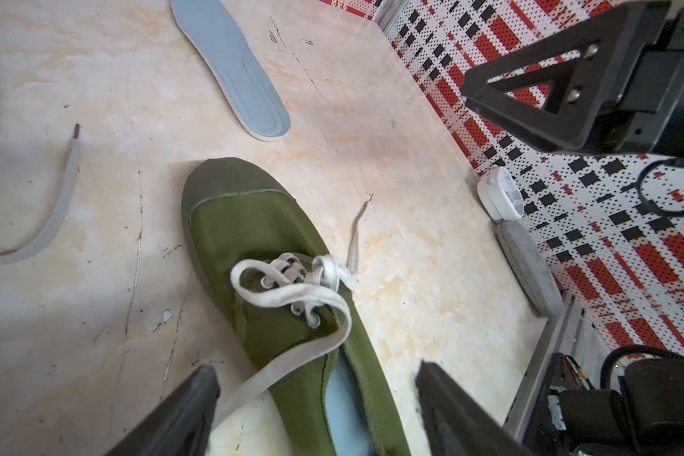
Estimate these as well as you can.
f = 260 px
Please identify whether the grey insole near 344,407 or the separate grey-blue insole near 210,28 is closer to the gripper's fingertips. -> grey insole
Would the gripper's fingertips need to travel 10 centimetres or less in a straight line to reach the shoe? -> yep
